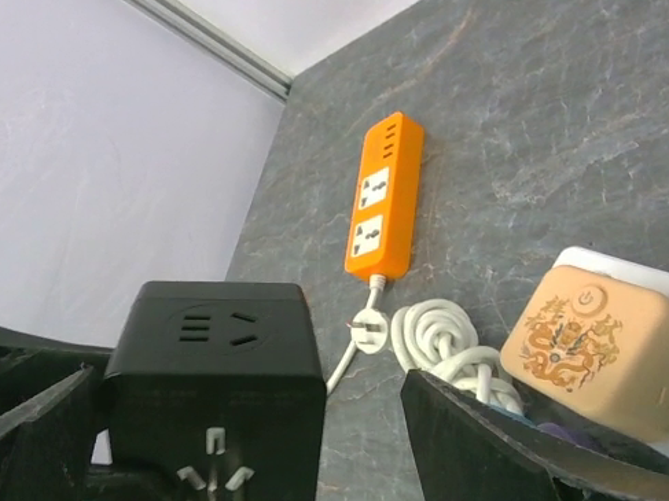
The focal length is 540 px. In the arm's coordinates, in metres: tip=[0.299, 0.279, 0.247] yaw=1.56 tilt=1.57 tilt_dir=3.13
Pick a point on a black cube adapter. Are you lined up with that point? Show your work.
Black cube adapter: at (214, 378)
Going straight down, the gripper lands at: (253, 381)
Gap right in the picture ≈ 0.004 m
Gap up in the picture ≈ -0.006 m
Picture right, in the arm's axes = (cos(yaw), sin(yaw)) = (cos(1.56), sin(1.56)) = (0.011, 1.000)
Picture up, in the arm's axes = (-sin(yaw), cos(yaw)) = (-1.000, 0.011)
Move = gap right × picture right + gap up × picture up = 0.004 × (0.011, 1.000) + (-0.006) × (-1.000, 0.011) = (0.006, 0.004) m
Goal = tip + move = (0.299, 0.279) + (0.006, 0.004) = (0.305, 0.283) m
Distance to move = √(0.006² + 0.004²) = 0.007 m
Lined up (within 0.02 m)? 0.007 < 0.02, so yes
